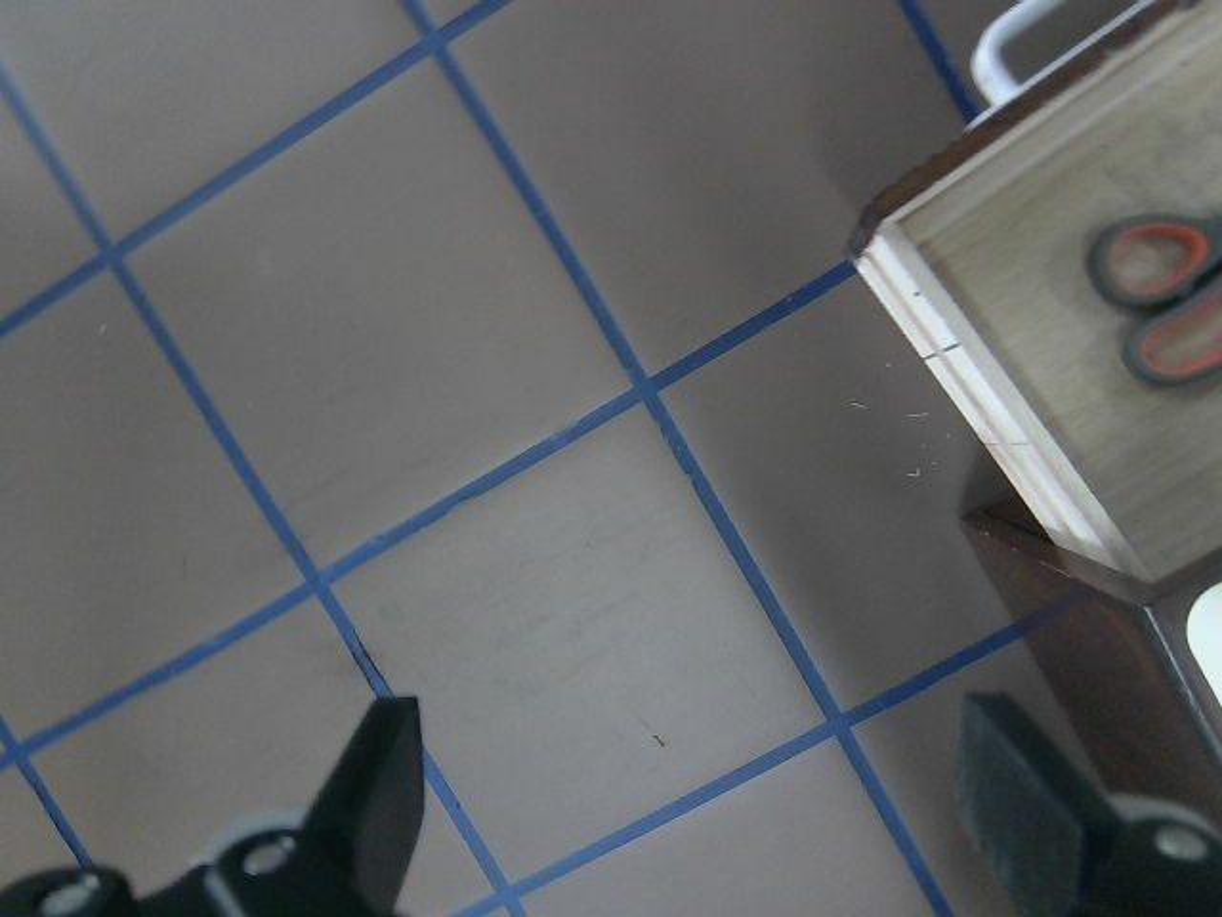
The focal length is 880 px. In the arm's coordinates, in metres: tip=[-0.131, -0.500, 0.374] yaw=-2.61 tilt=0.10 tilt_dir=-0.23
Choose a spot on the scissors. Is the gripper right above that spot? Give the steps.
Scissors: at (1156, 262)
Spot straight below the gripper: (682, 532)
Offset right in the picture ≈ 0.215 m
Offset up in the picture ≈ 0.136 m
Picture right, in the arm's axes = (cos(yaw), sin(yaw)) = (cos(-2.61), sin(-2.61)) = (-0.862, -0.507)
Picture up, in the arm's axes = (-sin(yaw), cos(yaw)) = (0.507, -0.862)
Move = offset right × picture right + offset up × picture up = 0.215 × (-0.862, -0.507) + 0.136 × (0.507, -0.862) = (-0.116, -0.226) m
Target = tip + move = (-0.131, -0.500) + (-0.116, -0.226) = (-0.247, -0.726) m
Distance to move = √((-0.116)² + (-0.226)²) = 0.254 m
Lined up (within 0.02 m)? 0.254 ≥ 0.02, so no
